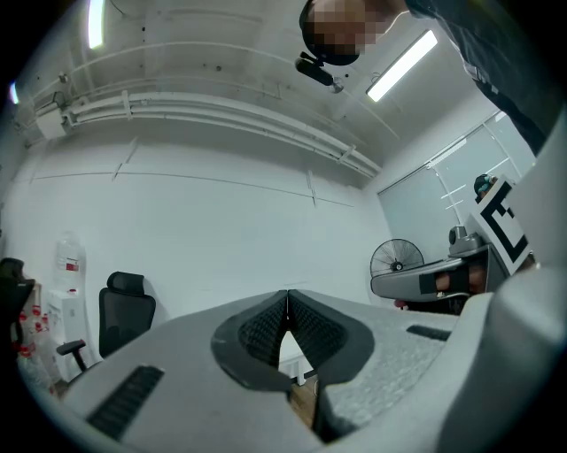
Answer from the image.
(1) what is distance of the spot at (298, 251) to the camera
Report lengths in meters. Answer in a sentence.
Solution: The distance from the camera to the spot at (298, 251) is 1.436 meters.
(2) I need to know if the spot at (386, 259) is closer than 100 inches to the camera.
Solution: Yes.
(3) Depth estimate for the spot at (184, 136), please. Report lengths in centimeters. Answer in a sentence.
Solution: The z-distance from the camera to the spot at (184, 136) is 139.0 centimeters.
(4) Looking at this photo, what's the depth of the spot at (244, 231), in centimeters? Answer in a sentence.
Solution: From where the picture was taken, the spot at (244, 231) is about 128.9 centimeters away.
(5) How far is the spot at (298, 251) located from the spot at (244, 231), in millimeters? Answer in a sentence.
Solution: In the real scene, the spot at (298, 251) and the spot at (244, 231) are separated by 605 millimeters, point to point.
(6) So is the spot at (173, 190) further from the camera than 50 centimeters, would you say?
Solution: Yes.
